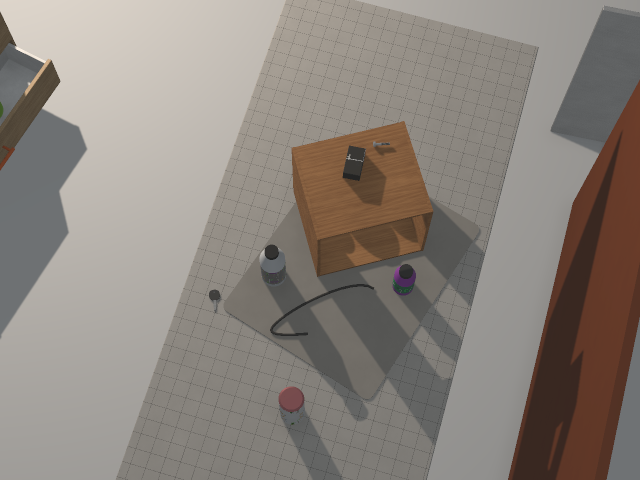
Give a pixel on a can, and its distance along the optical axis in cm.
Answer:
[291,405], 233.3 cm

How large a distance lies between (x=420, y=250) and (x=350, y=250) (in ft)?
0.515

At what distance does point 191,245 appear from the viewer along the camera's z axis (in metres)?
3.478

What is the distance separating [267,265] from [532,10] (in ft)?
5.721

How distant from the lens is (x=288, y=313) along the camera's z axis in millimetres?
2532

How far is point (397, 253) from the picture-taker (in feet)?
8.471

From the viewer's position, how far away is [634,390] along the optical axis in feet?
10.914

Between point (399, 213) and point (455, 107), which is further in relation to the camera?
point (455, 107)

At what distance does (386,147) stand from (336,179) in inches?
5.06

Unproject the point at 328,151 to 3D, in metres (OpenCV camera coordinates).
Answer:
(0.018, -0.186, 2.421)

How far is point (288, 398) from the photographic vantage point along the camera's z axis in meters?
2.338

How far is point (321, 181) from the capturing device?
239.7 centimetres

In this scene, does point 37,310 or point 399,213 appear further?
point 37,310

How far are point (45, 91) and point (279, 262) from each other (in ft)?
4.336

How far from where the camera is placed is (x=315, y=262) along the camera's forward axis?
252.2 cm

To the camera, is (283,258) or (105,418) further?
(105,418)

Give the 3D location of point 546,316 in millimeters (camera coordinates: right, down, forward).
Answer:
(666, 225, 3394)

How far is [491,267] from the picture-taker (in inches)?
136.13
